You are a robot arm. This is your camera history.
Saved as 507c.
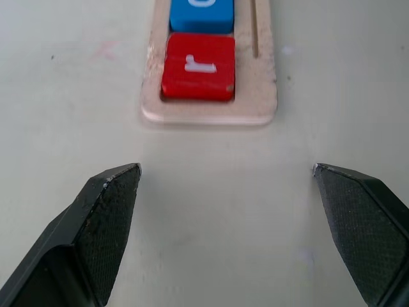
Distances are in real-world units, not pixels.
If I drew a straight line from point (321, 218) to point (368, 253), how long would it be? 3.0 centimetres
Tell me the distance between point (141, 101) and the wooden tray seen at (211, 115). 3.2 centimetres
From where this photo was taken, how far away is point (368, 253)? 6.8 centimetres
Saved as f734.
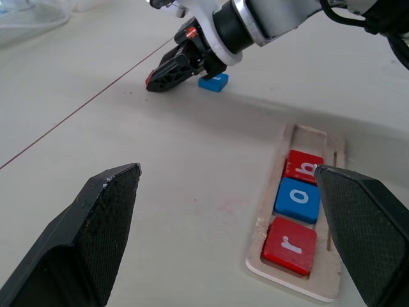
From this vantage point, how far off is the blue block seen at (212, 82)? 31.1 centimetres
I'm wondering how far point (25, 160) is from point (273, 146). 23.4 centimetres
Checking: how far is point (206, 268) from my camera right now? 16.7 centimetres
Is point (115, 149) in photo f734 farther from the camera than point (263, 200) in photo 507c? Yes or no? yes
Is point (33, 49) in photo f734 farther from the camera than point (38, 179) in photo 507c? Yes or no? yes
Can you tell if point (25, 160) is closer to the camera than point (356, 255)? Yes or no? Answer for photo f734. no
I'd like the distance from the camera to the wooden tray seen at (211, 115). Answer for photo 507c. 10.6 centimetres
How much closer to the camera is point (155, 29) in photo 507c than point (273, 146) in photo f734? 12.6 centimetres
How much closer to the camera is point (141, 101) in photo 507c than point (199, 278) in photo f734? 5.1 centimetres
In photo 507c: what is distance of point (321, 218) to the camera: 9.8 centimetres
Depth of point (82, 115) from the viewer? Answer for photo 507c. 11.2 centimetres
